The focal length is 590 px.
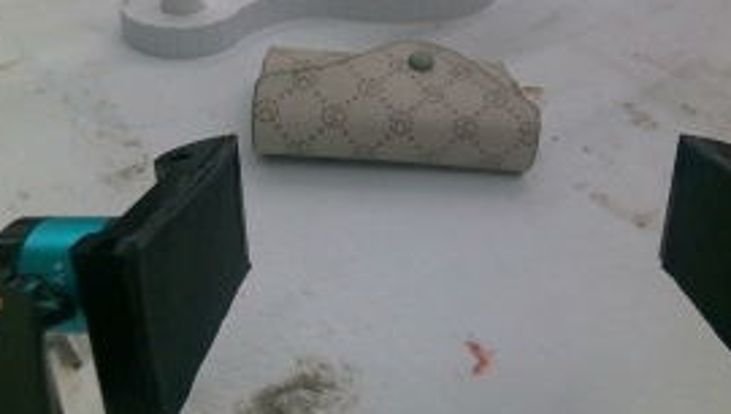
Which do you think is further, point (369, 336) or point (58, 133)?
point (58, 133)

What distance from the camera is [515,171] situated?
23.8 cm

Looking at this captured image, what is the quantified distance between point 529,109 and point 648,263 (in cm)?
7.1

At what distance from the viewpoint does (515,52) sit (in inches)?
12.30

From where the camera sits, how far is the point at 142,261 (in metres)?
0.072

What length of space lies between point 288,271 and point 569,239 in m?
0.102

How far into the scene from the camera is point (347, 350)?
6.85 inches

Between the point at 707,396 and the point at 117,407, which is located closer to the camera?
the point at 117,407

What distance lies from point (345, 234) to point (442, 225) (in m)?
0.035

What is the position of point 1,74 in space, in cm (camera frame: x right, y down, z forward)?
(-15.9, -5.8, 26.2)

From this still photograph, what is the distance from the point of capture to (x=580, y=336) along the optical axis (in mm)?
182

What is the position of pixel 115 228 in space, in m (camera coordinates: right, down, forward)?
(-0.031, 0.003, 0.076)

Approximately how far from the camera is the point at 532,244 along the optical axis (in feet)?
0.686

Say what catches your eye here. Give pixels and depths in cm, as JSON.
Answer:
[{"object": "small red fleck", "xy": [480, 358], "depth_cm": 17.5}, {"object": "pouch", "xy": [399, 106], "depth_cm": 21.8}]

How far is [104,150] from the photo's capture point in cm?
23.0

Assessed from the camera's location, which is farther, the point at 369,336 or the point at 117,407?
the point at 369,336

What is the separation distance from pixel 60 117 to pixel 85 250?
19.9cm

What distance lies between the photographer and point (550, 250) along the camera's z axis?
20.7 centimetres
